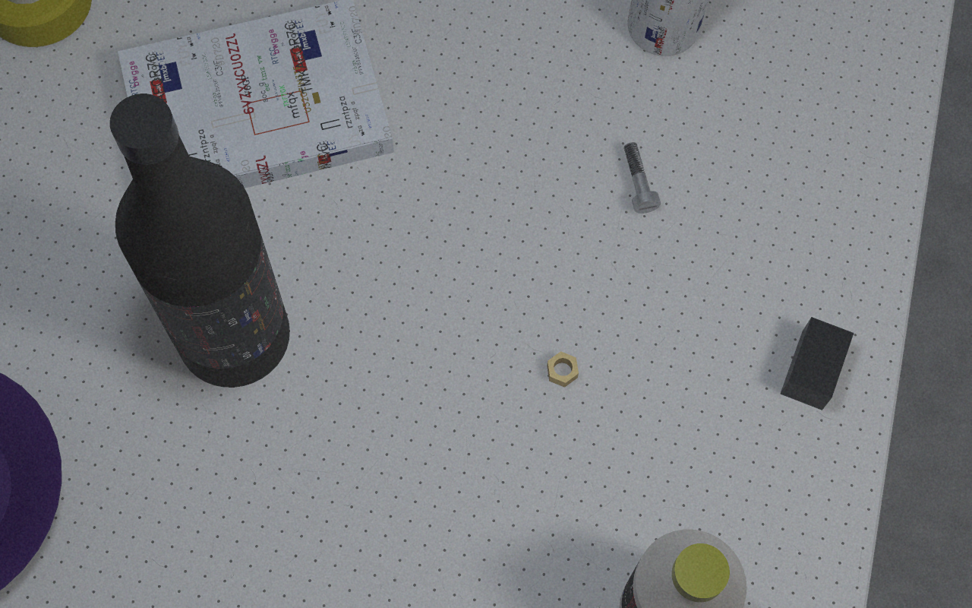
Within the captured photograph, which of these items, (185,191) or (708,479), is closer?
(185,191)

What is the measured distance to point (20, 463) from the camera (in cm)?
93.9

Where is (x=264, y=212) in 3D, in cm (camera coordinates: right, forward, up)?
(-15.4, 101.4, 6.4)

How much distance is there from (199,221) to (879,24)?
1.844 feet

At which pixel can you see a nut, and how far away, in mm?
(563, 359), 971 mm

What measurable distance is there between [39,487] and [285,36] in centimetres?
35.7

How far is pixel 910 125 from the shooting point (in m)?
1.046

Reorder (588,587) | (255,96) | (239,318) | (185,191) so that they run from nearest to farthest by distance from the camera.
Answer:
(185,191) < (239,318) < (588,587) < (255,96)

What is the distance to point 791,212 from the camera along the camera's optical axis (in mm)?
1020

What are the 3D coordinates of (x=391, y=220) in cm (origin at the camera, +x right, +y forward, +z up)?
(-6.6, 101.3, 5.8)

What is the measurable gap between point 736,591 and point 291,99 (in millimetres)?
459

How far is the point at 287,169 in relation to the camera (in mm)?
1012

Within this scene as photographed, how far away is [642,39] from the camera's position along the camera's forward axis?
1.051 m

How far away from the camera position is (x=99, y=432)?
3.135 feet

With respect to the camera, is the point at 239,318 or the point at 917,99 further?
the point at 917,99

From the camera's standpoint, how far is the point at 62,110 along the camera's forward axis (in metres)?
1.041

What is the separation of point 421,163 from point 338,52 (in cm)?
9.9

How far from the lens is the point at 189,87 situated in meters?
1.024
